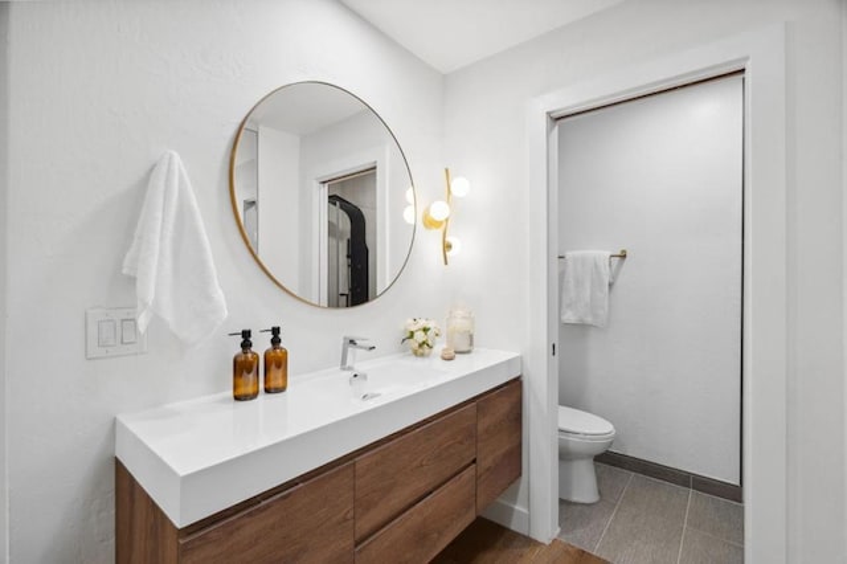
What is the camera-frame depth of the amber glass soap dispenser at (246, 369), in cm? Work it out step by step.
Opposite edges: (243, 329), (246, 401)
Physical span across the view ≈ 23.1 cm
Span in pixels = √((246 - 243)² + (401 - 329)²) = 72 px
Focal length ≈ 400 px
Depth = focal length × physical span / span in pixels = 400 × 23.1 / 72 = 128.3 cm
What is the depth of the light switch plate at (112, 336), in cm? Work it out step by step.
Opposite edges: (84, 335), (147, 336)
Physical span across the view ≈ 17.2 cm
Span in pixels = √((147 - 84)² + (336 - 335)²) = 63 px
Depth = focal length × physical span / span in pixels = 400 × 17.2 / 63 = 109.2 cm
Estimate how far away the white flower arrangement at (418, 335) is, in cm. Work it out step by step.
Opposite edges: (402, 337), (439, 337)
Physical span across the view ≈ 17.9 cm
Span in pixels = 439 - 402 = 37 px
Depth = focal length × physical span / span in pixels = 400 × 17.9 / 37 = 193.5 cm
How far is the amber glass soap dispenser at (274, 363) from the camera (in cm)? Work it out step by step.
Opposite edges: (276, 325), (276, 393)
Physical span across the view ≈ 23.1 cm
Span in pixels = 393 - 325 = 68 px
Depth = focal length × physical span / span in pixels = 400 × 23.1 / 68 = 135.9 cm
